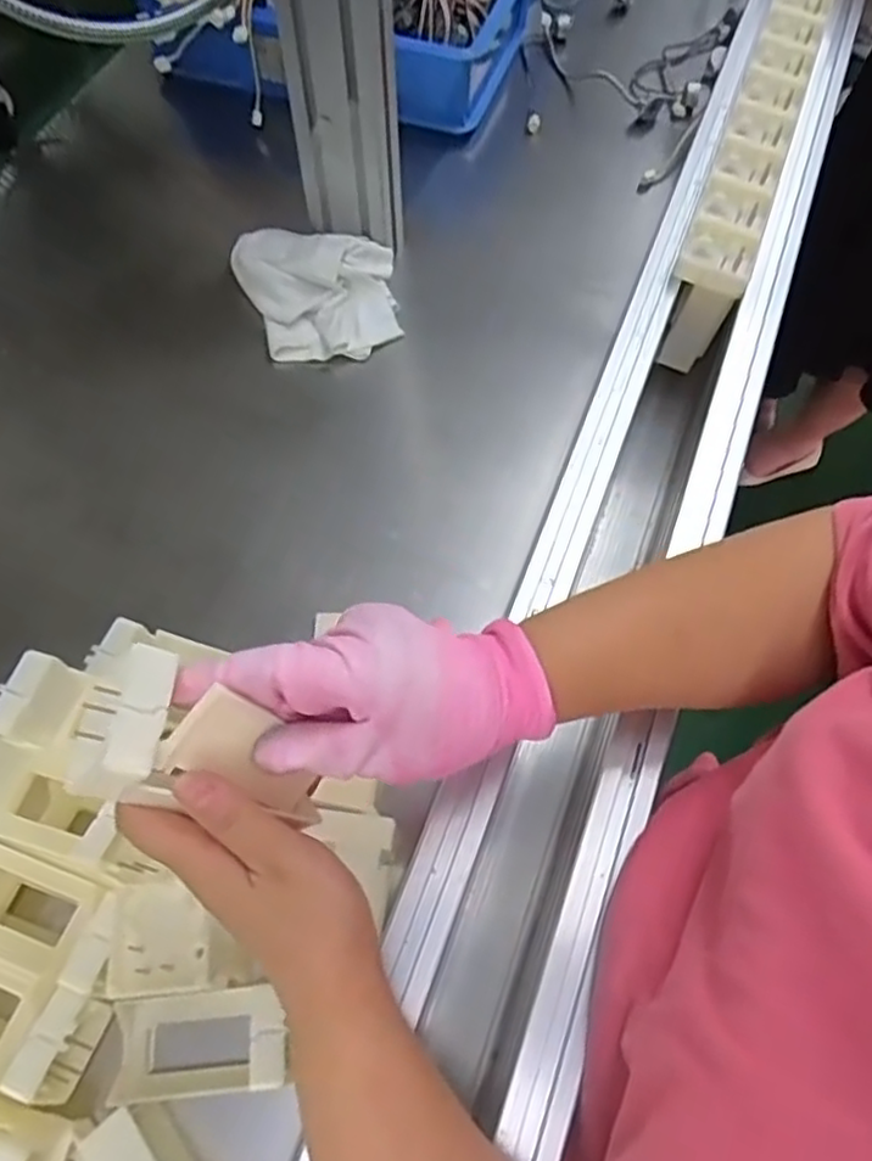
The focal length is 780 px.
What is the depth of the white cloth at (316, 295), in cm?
71.2
